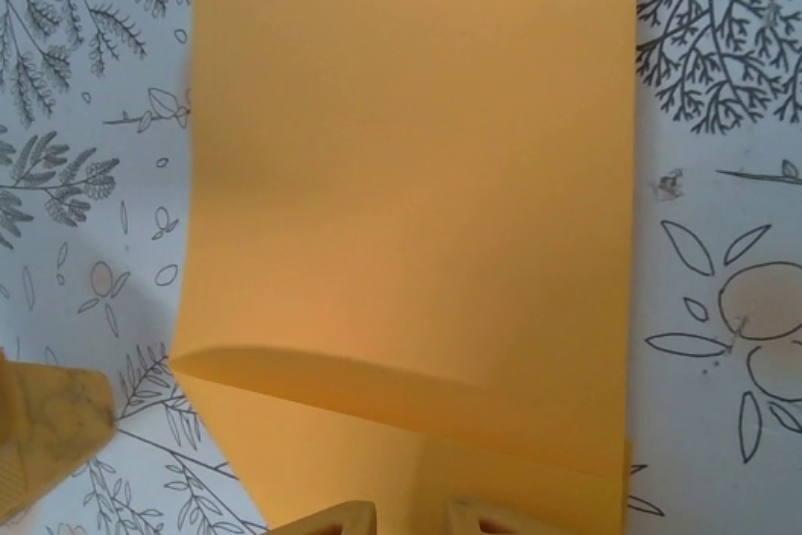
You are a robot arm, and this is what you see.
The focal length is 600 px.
What's the straight-line gap from fingertip to the orange-yellow paper sheet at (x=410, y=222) (centimeters)?
Approx. 5 centimeters.
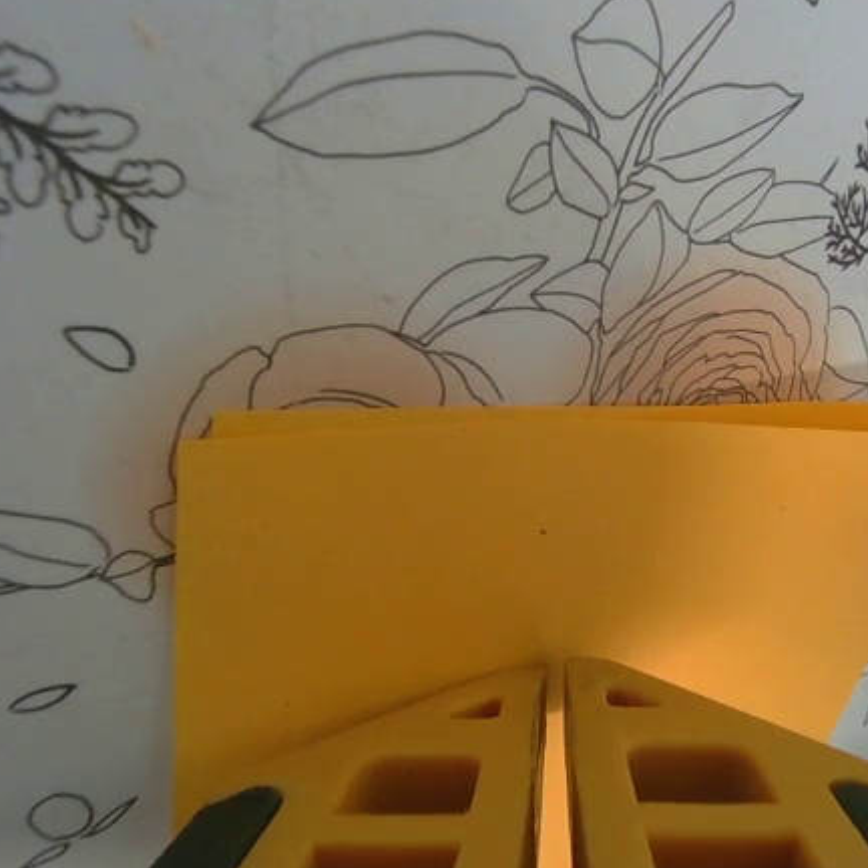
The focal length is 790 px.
What's the straight-line gap from fingertip to the orange-yellow paper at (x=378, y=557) (centimeters)?
Approx. 4 centimeters.
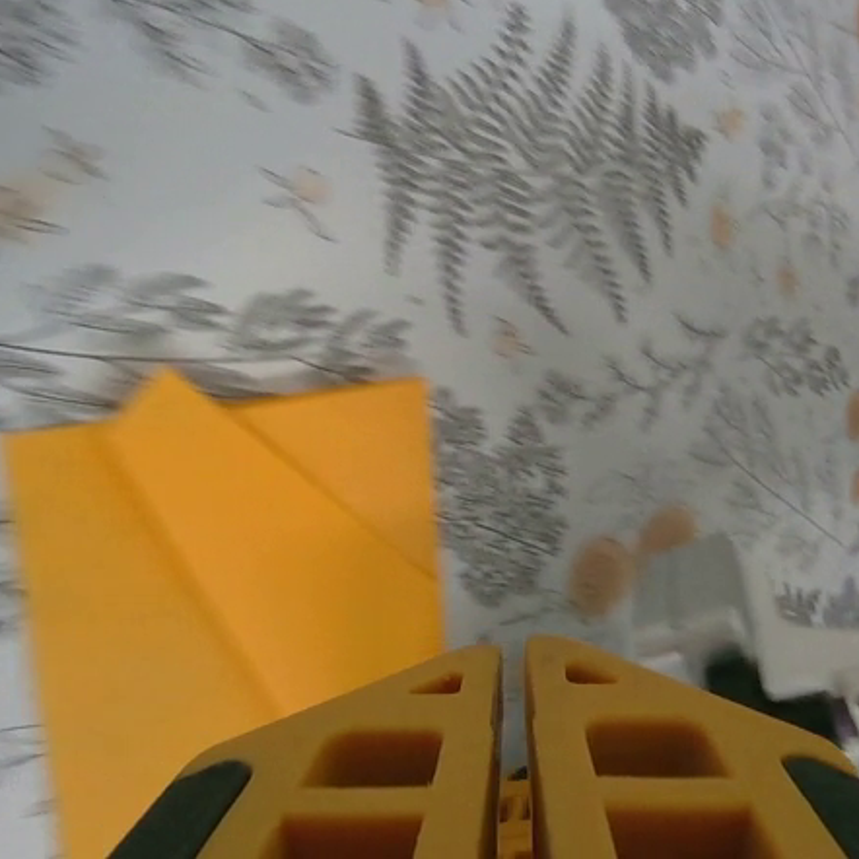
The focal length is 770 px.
What's the straight-line gap from fingertip to the orange-yellow paper sheet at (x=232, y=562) (centimeters)?
Approx. 10 centimeters.
